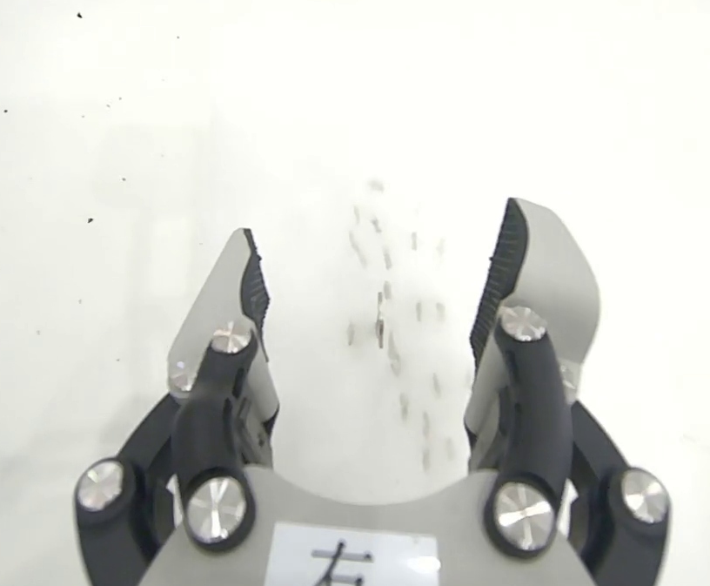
How far off is pixel (235,218) from the table at (79,17)? Tell me briefly.
That's roughly 5.7 inches.
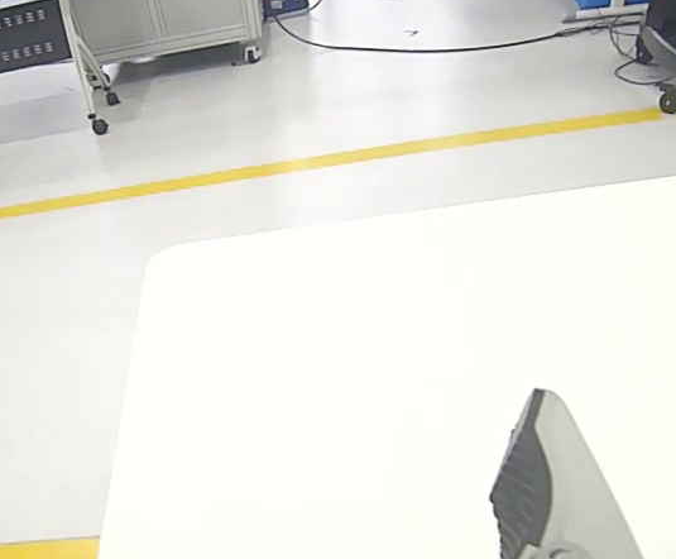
How far off is pixel (413,98) from pixel (671,100)? Tell me briefly.
That's roughly 36.0 inches.
